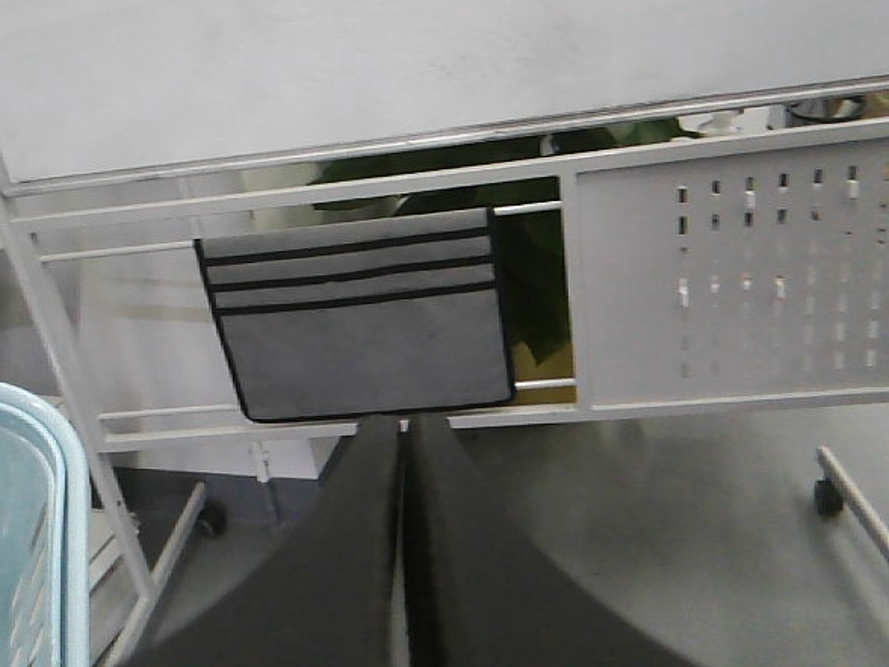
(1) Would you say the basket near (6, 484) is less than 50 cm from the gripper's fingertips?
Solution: Yes.
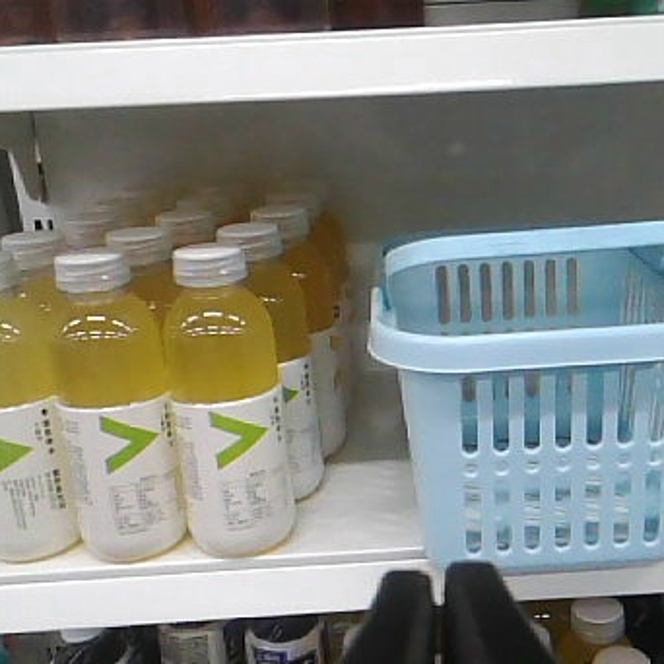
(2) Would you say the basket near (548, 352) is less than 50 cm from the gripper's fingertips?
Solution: Yes.
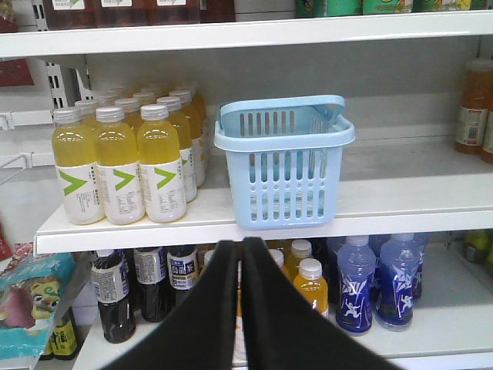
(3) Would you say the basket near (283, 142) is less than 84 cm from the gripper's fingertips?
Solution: Yes.
